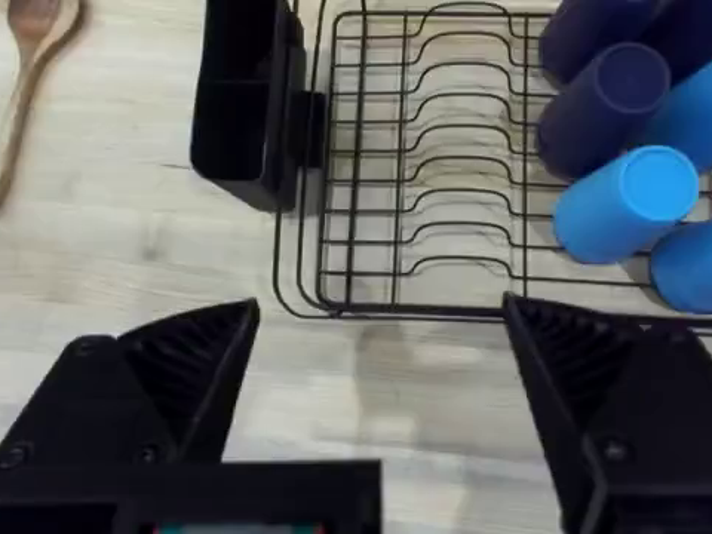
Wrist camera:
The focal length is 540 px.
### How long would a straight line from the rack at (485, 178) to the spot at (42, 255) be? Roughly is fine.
41 cm.

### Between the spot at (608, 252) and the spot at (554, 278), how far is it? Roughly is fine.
6 cm.

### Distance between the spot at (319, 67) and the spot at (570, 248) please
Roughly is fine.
28 cm.

